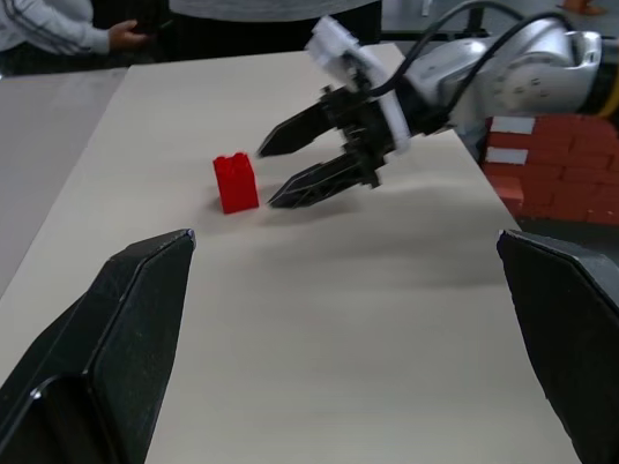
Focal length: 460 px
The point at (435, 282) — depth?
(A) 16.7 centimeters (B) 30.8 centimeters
B
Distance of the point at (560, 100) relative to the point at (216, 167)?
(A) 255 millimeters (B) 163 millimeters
A
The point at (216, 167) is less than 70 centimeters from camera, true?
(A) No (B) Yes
B
